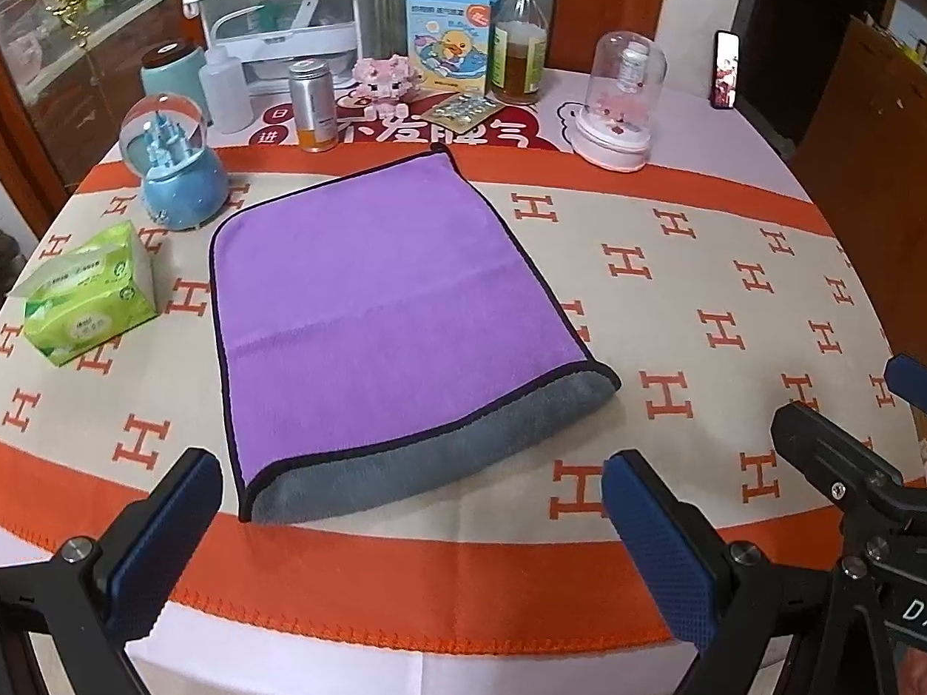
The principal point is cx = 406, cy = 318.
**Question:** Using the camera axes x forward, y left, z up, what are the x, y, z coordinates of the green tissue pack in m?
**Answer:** (0.337, 0.286, 0.027)

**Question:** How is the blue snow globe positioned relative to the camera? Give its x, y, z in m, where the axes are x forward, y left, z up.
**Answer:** (0.412, 0.243, 0.167)

